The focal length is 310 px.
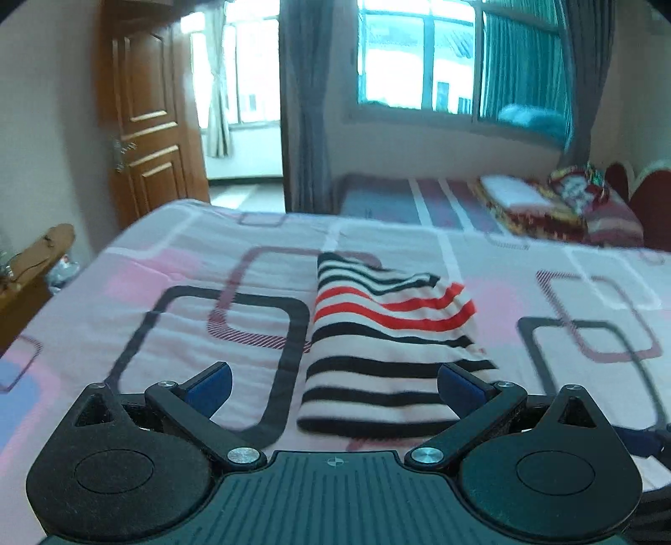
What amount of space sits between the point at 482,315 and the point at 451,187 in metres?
1.612

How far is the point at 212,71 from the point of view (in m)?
2.703

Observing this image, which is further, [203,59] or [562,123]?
[203,59]

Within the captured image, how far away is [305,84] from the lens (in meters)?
1.559

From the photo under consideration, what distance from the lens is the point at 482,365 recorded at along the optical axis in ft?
1.035

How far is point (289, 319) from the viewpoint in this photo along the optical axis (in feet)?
1.466

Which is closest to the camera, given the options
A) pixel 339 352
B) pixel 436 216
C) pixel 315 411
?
pixel 315 411

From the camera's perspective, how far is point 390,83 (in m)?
1.748

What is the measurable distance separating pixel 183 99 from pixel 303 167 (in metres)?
1.064

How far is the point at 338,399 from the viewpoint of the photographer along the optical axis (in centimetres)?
28.8

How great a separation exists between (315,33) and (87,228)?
1.695m

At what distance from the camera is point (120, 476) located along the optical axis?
0.045 m

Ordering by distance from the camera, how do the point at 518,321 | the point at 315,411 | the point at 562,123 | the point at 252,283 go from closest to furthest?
the point at 315,411
the point at 518,321
the point at 252,283
the point at 562,123

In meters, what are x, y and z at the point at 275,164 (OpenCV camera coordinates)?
(-0.657, -1.394, 3.240)

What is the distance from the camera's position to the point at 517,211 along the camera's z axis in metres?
1.294

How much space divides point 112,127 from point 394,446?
1925 millimetres

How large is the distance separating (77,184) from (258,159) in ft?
7.605

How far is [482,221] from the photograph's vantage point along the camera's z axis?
1415 mm

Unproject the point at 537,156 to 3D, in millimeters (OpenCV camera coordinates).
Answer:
(1402, -929, 1708)

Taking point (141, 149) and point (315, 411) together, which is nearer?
point (315, 411)

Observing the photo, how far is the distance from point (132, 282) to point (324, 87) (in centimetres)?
168.4

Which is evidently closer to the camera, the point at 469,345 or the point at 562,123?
the point at 469,345

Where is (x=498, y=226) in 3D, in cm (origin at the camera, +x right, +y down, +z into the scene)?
(80.4, -31.7, 138.3)
